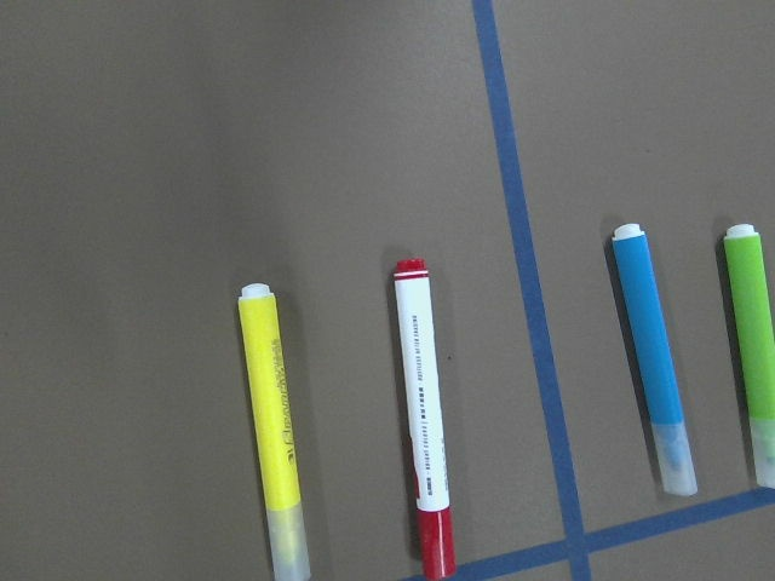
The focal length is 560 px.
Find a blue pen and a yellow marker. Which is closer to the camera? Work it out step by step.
Blue pen: pixel (631, 245), depth ≈ 26.8 cm
Yellow marker: pixel (257, 303), depth ≈ 24.0 cm
Comparison: 24.0 < 26.8
Closer: yellow marker
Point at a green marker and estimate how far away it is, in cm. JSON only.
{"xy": [741, 241], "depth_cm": 27.8}
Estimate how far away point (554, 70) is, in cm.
27.6
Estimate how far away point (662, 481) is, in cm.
28.4
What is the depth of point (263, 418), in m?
0.242
